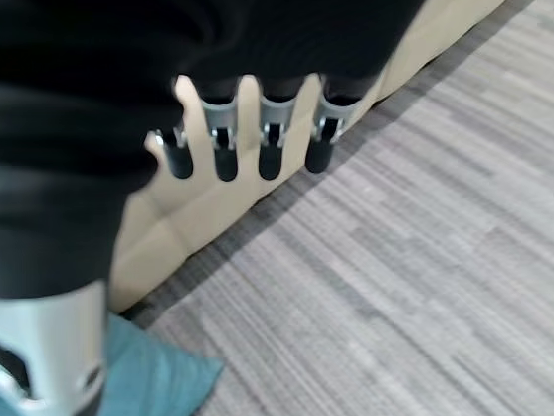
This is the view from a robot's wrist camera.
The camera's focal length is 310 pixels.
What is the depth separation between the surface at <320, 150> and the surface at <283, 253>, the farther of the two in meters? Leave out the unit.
0.491
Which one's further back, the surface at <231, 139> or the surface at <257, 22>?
surface at <231, 139>
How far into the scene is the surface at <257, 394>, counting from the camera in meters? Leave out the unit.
0.503
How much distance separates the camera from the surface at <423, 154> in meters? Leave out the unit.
0.775
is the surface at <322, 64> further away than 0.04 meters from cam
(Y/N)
Y
